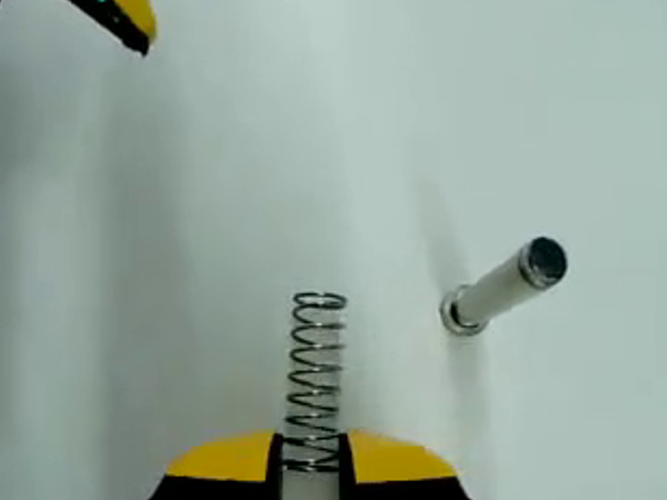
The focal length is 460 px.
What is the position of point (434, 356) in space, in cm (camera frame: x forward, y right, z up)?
(14.4, 3.3, -3.5)

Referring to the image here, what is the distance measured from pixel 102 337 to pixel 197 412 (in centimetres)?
4.2

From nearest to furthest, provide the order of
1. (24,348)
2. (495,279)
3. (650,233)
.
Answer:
1. (495,279)
2. (24,348)
3. (650,233)

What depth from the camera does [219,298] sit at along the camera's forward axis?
14.7 centimetres

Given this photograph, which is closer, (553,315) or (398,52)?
(553,315)

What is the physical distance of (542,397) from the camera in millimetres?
140

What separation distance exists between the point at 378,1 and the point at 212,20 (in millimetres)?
80

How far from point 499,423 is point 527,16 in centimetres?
19.3

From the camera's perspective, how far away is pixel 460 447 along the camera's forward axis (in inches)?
5.29

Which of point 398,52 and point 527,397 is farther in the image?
point 398,52

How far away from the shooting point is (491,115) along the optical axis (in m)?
0.175

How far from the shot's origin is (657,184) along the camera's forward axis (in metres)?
0.170

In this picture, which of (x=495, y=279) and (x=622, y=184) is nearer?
(x=495, y=279)

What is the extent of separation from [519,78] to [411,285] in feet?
0.361

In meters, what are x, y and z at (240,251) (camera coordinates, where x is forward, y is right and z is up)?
(0.152, -0.031, -0.001)

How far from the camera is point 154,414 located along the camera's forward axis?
13.3cm

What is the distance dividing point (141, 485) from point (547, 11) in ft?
0.919

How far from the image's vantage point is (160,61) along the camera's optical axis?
178mm

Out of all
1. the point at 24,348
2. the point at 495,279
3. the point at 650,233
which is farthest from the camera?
the point at 650,233

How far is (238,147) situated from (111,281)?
2.68 inches

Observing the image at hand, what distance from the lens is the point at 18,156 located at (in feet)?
0.527

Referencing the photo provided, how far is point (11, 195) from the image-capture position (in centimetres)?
15.5

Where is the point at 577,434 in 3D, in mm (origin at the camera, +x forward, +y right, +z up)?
(136, 86, -66)
